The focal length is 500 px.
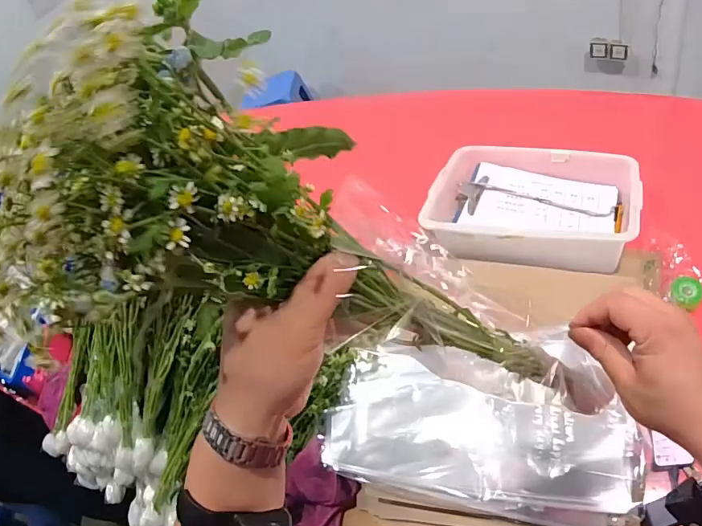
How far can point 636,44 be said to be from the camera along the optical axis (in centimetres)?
182.9

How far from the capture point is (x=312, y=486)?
78.3 cm

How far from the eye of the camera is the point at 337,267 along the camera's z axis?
0.280m

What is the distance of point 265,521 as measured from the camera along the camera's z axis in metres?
0.265

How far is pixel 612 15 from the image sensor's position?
1.776 m

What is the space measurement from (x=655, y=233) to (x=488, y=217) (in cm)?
34.6

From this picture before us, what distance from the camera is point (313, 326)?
27.4 centimetres

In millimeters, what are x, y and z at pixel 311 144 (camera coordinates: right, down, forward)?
(-25, -66, 279)

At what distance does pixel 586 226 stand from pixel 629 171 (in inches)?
5.90

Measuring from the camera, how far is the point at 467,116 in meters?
1.930

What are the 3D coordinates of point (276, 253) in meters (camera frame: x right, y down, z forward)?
(-0.043, -0.006, 0.282)

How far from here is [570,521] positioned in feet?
1.890

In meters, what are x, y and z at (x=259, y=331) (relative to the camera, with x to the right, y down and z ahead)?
(-0.053, 0.036, 0.275)

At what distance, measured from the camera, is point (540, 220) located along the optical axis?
91.5 cm

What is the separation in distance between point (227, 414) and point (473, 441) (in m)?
0.525
